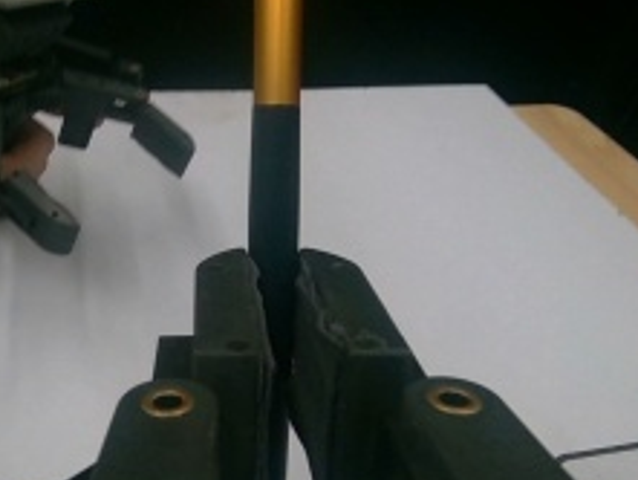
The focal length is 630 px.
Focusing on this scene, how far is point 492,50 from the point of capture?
1268 millimetres

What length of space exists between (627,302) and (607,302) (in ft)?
0.044

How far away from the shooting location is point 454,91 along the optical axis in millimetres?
614

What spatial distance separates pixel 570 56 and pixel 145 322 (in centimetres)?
126.2

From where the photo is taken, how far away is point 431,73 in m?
1.232

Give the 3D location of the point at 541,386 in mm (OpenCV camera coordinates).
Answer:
(115, 77, 350)

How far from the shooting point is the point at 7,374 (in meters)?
0.286

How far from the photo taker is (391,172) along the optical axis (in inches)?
19.22

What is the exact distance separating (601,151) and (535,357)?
30.6 cm

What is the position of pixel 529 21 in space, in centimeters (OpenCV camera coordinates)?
(38.5, -40.6, 126.1)

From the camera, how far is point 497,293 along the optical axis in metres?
0.401

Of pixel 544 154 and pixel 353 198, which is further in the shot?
pixel 544 154

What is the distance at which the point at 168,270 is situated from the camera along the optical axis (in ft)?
1.192

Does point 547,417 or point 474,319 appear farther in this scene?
point 474,319

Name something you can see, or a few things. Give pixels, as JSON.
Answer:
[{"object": "brush", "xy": [275, 134]}]

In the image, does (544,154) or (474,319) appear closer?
(474,319)

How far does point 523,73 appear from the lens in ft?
4.398

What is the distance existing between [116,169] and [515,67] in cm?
106.8
